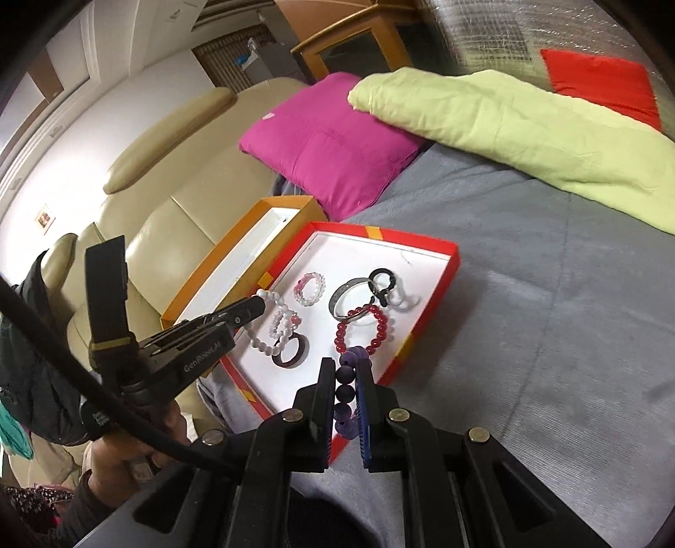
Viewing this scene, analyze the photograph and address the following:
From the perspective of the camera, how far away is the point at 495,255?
262mm

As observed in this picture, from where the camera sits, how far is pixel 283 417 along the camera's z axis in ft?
0.242

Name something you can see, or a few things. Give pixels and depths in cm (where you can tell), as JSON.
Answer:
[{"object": "red box", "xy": [422, 325], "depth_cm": 23.7}, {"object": "dark bangle", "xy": [289, 354]}, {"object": "purple bead bracelet", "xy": [346, 390]}]

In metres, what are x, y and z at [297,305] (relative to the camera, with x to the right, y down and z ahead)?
(-0.060, 0.012, 0.353)

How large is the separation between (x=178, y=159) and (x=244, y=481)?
791mm

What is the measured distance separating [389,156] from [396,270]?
0.861 feet

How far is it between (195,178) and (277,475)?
27.71 inches

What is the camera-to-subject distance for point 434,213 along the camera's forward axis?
0.348 meters

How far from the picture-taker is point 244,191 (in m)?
0.566

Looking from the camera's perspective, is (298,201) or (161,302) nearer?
(298,201)

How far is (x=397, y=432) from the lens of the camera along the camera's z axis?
0.229 feet

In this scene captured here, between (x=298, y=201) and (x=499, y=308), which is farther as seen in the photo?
(x=298, y=201)

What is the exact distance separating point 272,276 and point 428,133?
35.9 centimetres

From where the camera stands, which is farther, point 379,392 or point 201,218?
point 201,218

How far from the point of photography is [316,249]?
0.413m

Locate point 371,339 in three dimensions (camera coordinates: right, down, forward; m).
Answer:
(0.031, 0.044, 0.264)

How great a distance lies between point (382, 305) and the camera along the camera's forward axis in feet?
0.904

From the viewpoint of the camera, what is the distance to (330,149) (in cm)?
42.5
